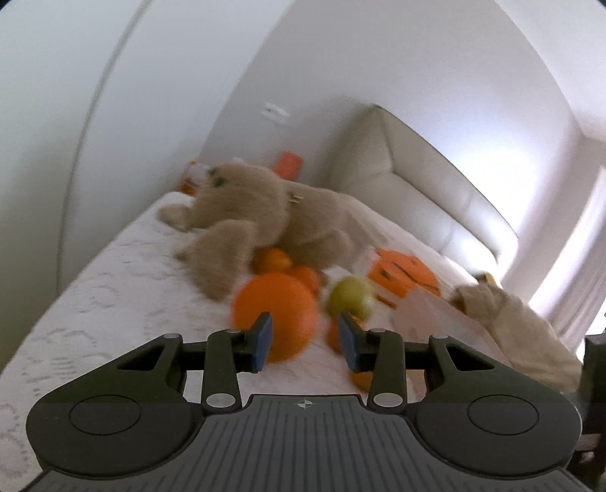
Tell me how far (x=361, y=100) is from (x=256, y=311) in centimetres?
165.7

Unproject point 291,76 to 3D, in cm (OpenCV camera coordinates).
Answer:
(-7.1, -100.4, 142.4)

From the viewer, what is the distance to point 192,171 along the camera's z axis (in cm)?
147.2

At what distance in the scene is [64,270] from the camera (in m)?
0.493

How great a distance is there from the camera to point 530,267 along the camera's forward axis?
2.061 metres

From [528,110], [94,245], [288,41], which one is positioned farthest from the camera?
[528,110]

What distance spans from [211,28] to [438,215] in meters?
1.641

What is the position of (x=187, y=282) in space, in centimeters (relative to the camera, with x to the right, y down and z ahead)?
(-10.6, 3.0, 24.4)

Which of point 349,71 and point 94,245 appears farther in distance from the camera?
point 349,71

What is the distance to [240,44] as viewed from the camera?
97.1cm

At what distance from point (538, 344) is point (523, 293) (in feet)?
7.657

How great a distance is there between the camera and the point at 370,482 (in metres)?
0.037

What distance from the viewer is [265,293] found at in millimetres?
204

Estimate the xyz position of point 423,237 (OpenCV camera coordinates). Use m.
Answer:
(0.770, -0.083, 1.707)

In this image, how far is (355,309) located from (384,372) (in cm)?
24.5

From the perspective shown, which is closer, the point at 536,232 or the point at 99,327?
the point at 99,327

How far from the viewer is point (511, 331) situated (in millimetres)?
417

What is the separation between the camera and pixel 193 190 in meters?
1.496

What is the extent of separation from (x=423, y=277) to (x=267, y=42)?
61.66 inches

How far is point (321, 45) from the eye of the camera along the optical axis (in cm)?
135.0

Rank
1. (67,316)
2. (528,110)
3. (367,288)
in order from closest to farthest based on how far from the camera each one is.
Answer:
(67,316) → (367,288) → (528,110)

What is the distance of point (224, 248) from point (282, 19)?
1682 millimetres

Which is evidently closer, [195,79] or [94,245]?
[94,245]
